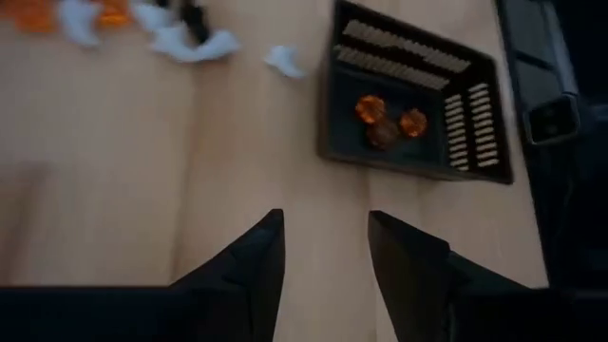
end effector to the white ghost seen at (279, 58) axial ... 15.8 cm
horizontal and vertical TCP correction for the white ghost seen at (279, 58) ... Left by 3.1 cm, then up by 5.8 cm
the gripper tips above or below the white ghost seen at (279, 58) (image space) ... Below
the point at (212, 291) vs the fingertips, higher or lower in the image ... Lower
